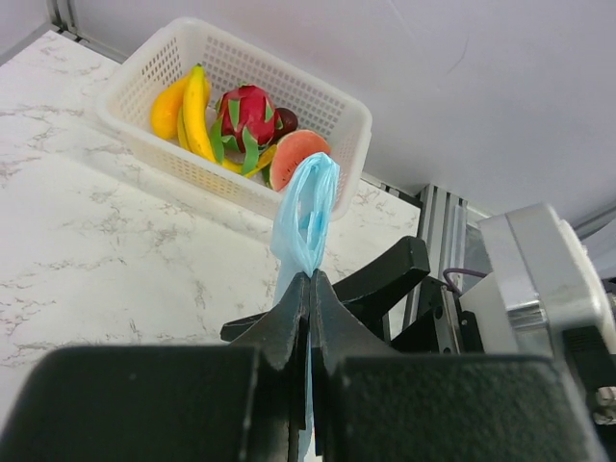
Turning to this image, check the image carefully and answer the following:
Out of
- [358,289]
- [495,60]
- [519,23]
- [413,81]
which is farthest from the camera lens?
[413,81]

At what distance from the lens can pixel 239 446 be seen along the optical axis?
0.031 m

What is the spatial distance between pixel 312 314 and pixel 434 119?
0.605 metres

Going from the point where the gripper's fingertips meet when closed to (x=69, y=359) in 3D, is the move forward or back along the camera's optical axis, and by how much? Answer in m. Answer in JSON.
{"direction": "back", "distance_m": 0.116}

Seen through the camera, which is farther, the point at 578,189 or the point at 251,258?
the point at 578,189

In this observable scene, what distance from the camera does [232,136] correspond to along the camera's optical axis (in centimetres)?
53.1

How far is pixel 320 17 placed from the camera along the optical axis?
1.802ft

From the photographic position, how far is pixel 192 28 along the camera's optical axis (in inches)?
23.08

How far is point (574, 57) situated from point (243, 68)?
48.4 centimetres

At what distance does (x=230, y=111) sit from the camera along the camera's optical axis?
0.541 m

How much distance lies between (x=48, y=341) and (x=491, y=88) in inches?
26.45

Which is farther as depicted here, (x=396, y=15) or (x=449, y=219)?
(x=449, y=219)

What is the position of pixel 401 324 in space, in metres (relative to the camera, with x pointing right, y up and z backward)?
(0.137, -0.143, -0.584)

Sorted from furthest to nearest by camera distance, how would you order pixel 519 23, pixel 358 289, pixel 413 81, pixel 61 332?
pixel 413 81, pixel 519 23, pixel 61 332, pixel 358 289

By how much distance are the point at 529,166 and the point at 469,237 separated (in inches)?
6.43

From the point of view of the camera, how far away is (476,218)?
2.473 feet

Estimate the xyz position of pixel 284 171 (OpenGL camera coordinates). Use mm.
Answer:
(-47, 97, -605)

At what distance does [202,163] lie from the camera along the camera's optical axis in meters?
0.466

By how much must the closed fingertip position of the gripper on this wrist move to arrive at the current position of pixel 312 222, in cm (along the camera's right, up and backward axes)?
(0.1, 2.2, -0.2)

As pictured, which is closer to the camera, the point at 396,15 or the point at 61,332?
the point at 61,332

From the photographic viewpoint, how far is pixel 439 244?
27.00 inches

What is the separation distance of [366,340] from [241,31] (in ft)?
2.078

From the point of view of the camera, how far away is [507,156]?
0.650 metres

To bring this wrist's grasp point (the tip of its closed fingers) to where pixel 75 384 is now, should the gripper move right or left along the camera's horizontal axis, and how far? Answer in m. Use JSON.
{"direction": "left", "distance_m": 0.019}

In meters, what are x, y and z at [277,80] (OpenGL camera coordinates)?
(-0.060, 0.254, -0.627)

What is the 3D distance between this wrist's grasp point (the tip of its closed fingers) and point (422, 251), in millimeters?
62

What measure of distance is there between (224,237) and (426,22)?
41.2cm
